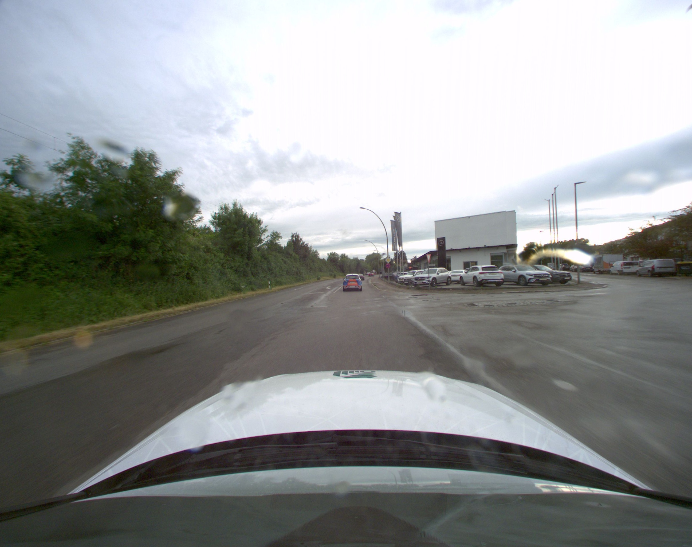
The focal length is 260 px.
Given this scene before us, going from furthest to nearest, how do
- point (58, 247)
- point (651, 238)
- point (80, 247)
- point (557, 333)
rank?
point (651, 238)
point (80, 247)
point (58, 247)
point (557, 333)

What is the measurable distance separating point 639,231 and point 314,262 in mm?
57179

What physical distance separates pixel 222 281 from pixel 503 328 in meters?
22.2

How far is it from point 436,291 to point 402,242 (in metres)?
13.9

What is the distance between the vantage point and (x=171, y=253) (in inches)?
622

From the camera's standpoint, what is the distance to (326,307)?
12345 millimetres

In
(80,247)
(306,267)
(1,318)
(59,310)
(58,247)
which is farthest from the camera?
(306,267)

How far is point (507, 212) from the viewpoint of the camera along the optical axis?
4424cm

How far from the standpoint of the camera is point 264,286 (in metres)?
29.7

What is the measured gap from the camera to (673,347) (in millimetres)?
4772

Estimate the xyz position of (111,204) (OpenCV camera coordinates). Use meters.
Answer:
(-11.39, -3.17, 12.31)

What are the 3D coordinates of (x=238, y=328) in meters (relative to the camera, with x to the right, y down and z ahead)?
(-3.36, 1.66, 7.76)

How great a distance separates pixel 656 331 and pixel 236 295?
918 inches

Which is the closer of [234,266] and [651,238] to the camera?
[234,266]

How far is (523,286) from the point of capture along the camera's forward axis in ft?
61.6

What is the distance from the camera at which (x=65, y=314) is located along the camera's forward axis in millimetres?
9360

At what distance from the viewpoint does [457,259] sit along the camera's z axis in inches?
1909

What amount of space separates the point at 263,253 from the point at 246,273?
8.19m

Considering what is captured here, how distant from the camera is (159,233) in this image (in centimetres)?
1428

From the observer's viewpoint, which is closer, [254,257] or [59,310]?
[59,310]

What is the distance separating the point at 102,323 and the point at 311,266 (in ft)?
170

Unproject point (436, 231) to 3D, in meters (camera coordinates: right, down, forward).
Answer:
(16.60, -7.77, 50.35)

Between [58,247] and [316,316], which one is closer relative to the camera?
[316,316]
